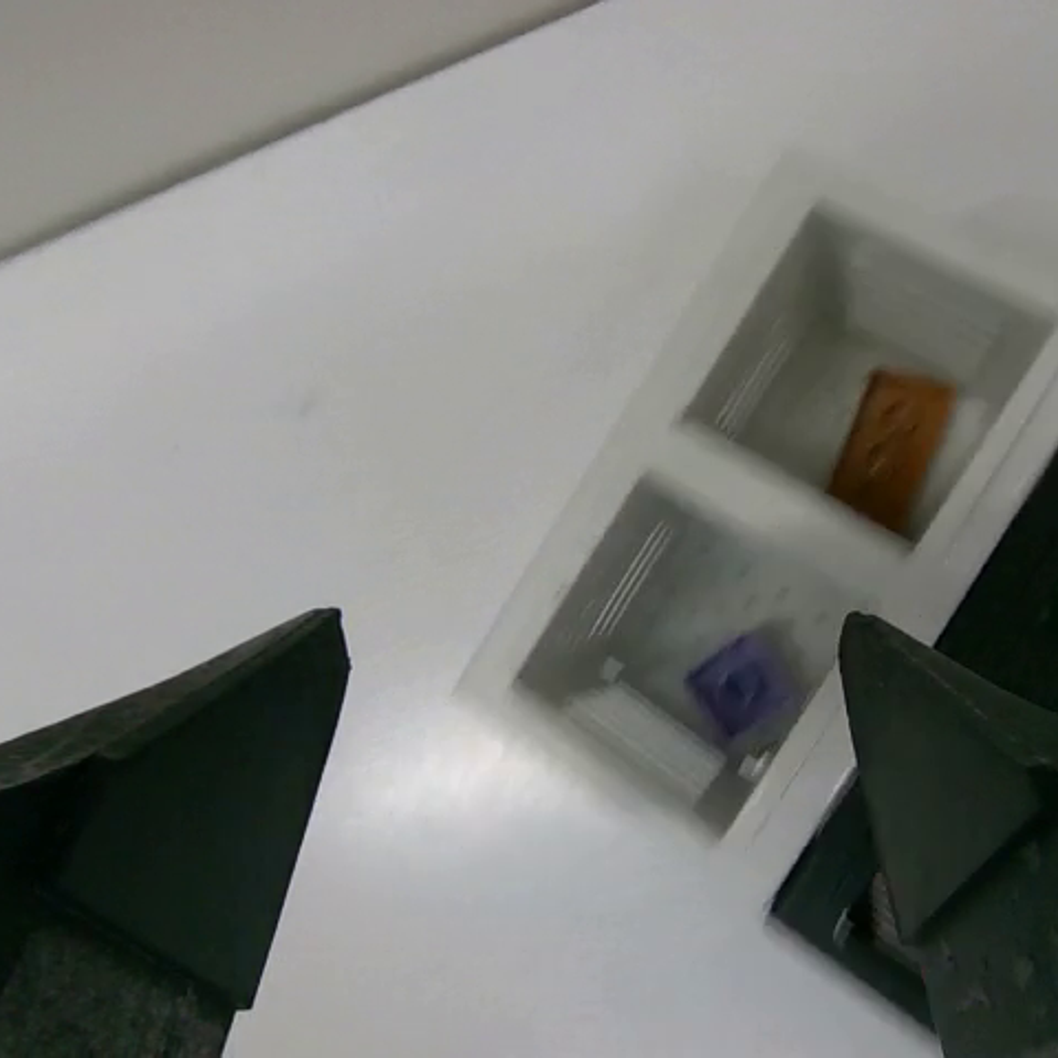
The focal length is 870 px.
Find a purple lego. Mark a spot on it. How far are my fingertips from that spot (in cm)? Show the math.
Where the fingertips would meet: pixel (589, 634), depth ≈ 14.9 cm
Purple lego: pixel (743, 684), depth ≈ 32.3 cm
Forward = object depth - fingertip depth = 32.3 - 14.9 = 17.4 cm
Right of the fingertips ≈ 5.1 cm
Down from the fingertips ≈ 4.1 cm
Distance = √(forward² + right² + down²) = √(17.4² + 5.1² + 4.1²) = 18.6 cm
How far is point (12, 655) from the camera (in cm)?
44.5
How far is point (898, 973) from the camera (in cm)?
22.0
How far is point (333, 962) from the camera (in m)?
0.385
